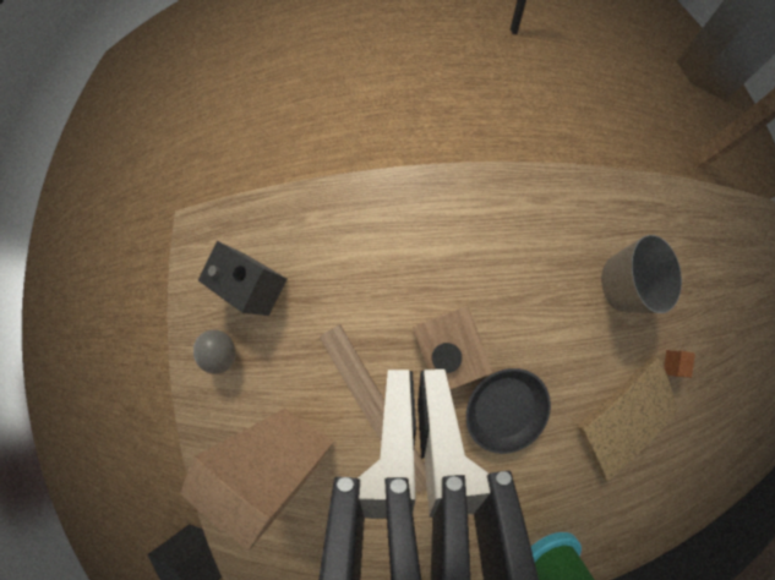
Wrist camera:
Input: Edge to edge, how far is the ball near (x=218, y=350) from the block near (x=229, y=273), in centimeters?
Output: 5
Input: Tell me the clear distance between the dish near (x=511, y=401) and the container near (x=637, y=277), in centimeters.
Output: 14
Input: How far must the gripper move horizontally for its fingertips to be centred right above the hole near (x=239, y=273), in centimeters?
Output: 21
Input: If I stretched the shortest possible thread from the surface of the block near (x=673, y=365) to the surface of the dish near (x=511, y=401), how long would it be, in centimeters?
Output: 21
